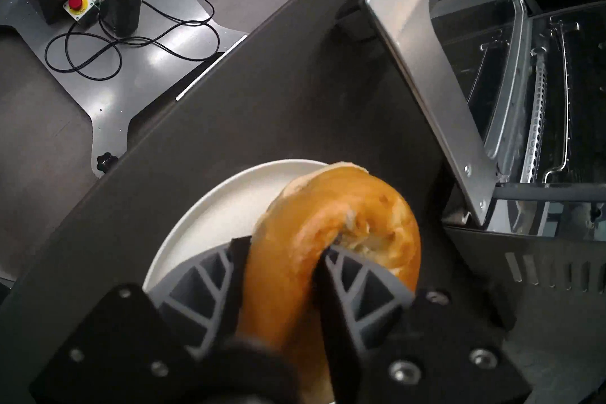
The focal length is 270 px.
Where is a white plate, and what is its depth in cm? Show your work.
Pixel: (227, 213)
Endpoints: (149, 269), (305, 160)
Apparent size = √((305 - 149)² + (269 - 160)²) = 190 px
Real size ≈ 10.7 cm
Distance from the camera = focal length × real size / apparent size = 270 × 10.7 / 190 = 15.2 cm
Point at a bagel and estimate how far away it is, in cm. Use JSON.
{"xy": [340, 203], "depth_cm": 11.0}
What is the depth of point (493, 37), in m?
0.389
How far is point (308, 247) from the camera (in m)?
0.099
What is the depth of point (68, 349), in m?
0.051
